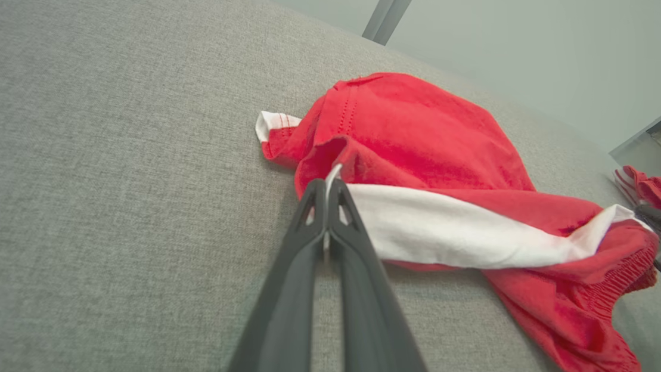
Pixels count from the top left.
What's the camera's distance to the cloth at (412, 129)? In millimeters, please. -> 168
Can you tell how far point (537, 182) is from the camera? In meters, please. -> 0.290
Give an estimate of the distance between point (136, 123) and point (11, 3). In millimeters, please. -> 130
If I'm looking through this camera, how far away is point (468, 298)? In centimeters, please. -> 17.4
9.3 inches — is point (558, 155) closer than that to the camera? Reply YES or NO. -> NO.
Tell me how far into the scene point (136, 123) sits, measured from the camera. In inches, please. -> 5.7
